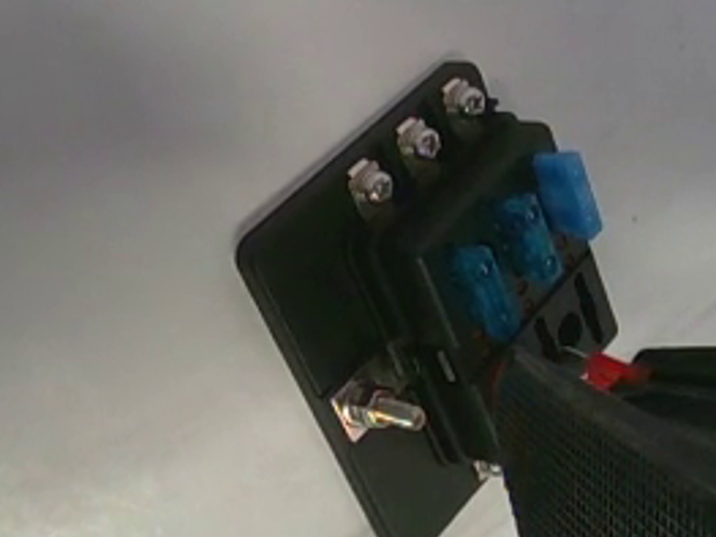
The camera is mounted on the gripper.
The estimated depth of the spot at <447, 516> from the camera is 24.0 cm.
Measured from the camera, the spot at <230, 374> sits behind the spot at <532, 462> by 6.0 cm.
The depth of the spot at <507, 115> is 22.9 cm.
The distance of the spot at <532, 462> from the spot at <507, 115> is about 10.6 cm.
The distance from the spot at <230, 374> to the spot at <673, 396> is 8.1 cm.
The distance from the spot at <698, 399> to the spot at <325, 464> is 7.1 cm.
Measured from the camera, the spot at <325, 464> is 22.0 cm away.
